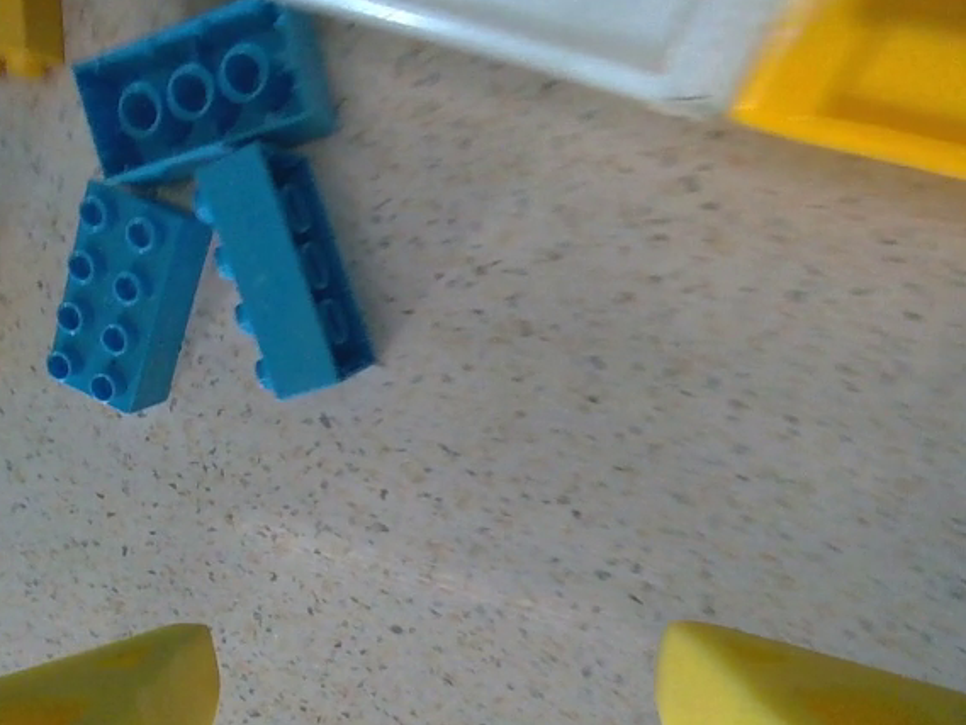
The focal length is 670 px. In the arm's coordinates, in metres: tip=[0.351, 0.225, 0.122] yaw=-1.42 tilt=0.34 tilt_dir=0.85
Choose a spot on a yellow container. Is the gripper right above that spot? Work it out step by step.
Yellow container: at (858, 72)
Where the gripper would land: (514, 451)
Gap right in the picture: about 0.067 m
Gap up in the picture: about 0.089 m
Picture right, in the arm's axes = (cos(yaw), sin(yaw)) = (cos(-1.42), sin(-1.42)) = (0.150, -0.989)
Picture up, in the arm's axes = (-sin(yaw), cos(yaw)) = (0.989, 0.150)
Move = gap right * picture right + gap up * picture up = 0.067 * (0.150, -0.989) + 0.089 * (0.989, 0.150) = (0.098, -0.053) m
Goal = tip + move = (0.351, 0.225) + (0.098, -0.053) = (0.449, 0.172) m
Length of the move = sqrt(0.098^2 + (-0.053)^2) = 0.111 m
Lined up (within 0.02 m)? 0.111 >= 0.02, so no
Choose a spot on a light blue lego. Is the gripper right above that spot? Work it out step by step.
Light blue lego: at (258, 194)
Where the gripper would land: (514, 451)
Gap right in the picture: about -0.061 m
Gap up in the picture: about 0.072 m
Picture right, in the arm's axes = (cos(yaw), sin(yaw)) = (cos(-1.42), sin(-1.42)) = (0.150, -0.989)
Picture up, in the arm's axes = (-sin(yaw), cos(yaw)) = (0.989, 0.150)
Move = gap right * picture right + gap up * picture up = -0.061 * (0.150, -0.989) + 0.072 * (0.989, 0.150) = (0.062, 0.071) m
Goal = tip + move = (0.351, 0.225) + (0.062, 0.071) = (0.413, 0.296) m
Length of the move = sqrt(0.062^2 + 0.071^2) = 0.094 m
Lined up (within 0.02 m)? 0.094 >= 0.02, so no
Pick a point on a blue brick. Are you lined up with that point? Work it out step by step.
Blue brick: at (231, 78)
Where the gripper would land: (514, 451)
Gap right in the picture: about -0.071 m
Gap up in the picture: about 0.103 m
Picture right, in the arm's axes = (cos(yaw), sin(yaw)) = (cos(-1.42), sin(-1.42)) = (0.150, -0.989)
Picture up, in the arm's axes = (-sin(yaw), cos(yaw)) = (0.989, 0.150)
Move = gap right * picture right + gap up * picture up = -0.071 * (0.150, -0.989) + 0.103 * (0.989, 0.150) = (0.091, 0.086) m
Goal = tip + move = (0.351, 0.225) + (0.091, 0.086) = (0.442, 0.311) m
Length of the move = sqrt(0.091^2 + 0.086^2) = 0.125 m
Lined up (within 0.02 m)? 0.125 >= 0.02, so no
